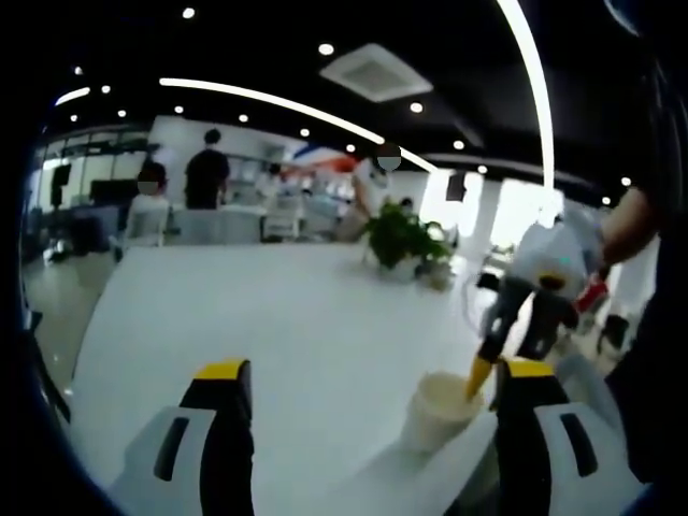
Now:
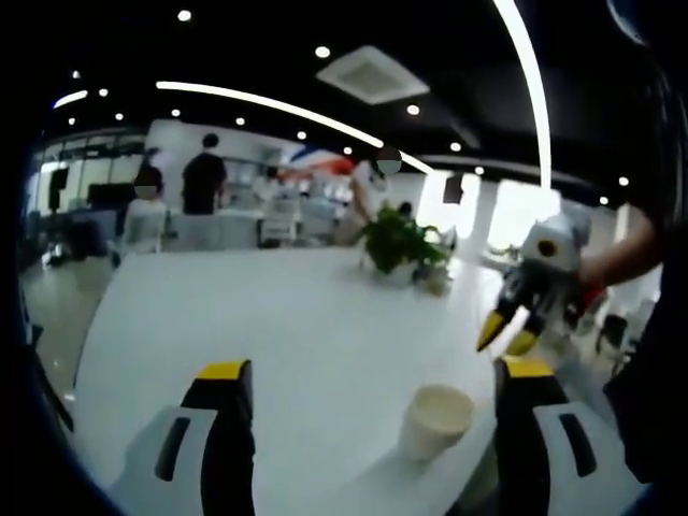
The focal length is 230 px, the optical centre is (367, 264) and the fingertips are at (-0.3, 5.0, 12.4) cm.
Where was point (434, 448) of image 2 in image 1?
[438, 439]
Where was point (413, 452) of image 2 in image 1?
[416, 443]
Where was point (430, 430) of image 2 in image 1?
[434, 418]
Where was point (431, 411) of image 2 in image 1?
[436, 397]
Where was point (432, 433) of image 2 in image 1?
[436, 422]
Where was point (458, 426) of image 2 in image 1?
[464, 412]
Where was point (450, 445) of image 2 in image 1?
[456, 435]
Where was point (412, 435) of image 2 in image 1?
[416, 425]
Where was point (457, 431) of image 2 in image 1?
[463, 418]
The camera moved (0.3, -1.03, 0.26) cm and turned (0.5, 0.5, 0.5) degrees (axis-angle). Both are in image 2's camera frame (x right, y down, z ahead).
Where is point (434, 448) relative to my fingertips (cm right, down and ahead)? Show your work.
Match in image 1: (438, 439)
Lens distortion: too large to triangulate
Estimated depth ≈ 17.3 cm
Right of the camera ≈ 6.9 cm
Down from the camera ≈ 19.1 cm
Offset = (right, down, depth) - fingertips = (6.9, 19.1, 17.3) - (-0.3, 5.0, 12.4) = (7.2, 14.1, 4.9) cm
Between the fingers? no
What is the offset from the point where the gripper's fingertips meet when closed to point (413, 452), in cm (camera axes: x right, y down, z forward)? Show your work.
Match in image 1: (416, 443)
Lens distortion: too large to triangulate
Estimated depth ≈ 18.6 cm
Right of the camera ≈ 5.0 cm
Down from the camera ≈ 20.6 cm
Offset = (right, down, depth) - fingertips = (5.0, 20.6, 18.6) - (-0.3, 5.0, 12.4) = (5.3, 15.6, 6.2) cm
Between the fingers? no
